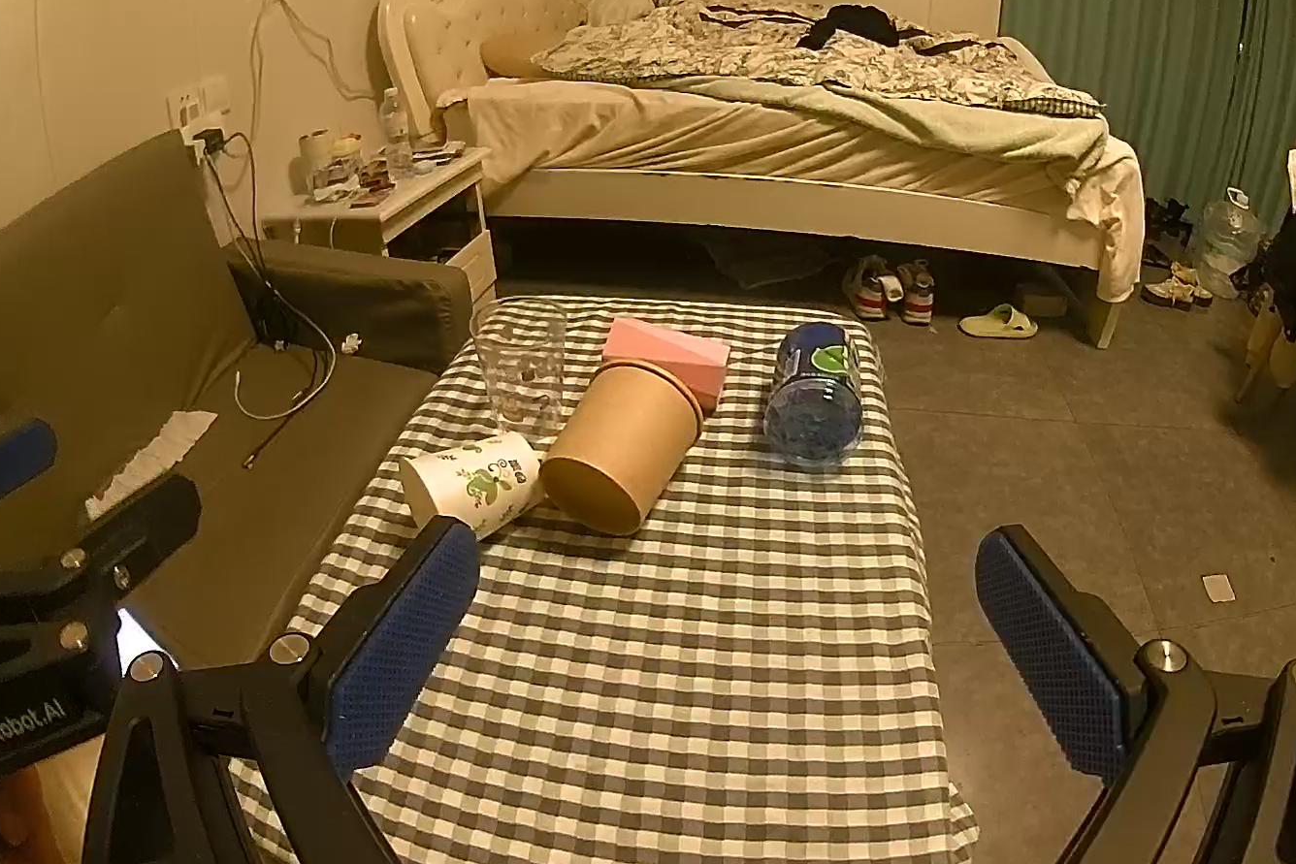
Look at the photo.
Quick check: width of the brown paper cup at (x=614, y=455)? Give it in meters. 0.074
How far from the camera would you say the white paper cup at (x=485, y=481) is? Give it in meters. 0.338
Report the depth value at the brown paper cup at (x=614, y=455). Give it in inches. 13.6
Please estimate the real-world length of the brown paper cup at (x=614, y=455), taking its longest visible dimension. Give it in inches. 4.5
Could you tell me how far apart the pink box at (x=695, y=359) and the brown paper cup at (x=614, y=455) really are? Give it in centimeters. 14.0
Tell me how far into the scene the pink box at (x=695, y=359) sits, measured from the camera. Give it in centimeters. 46.8
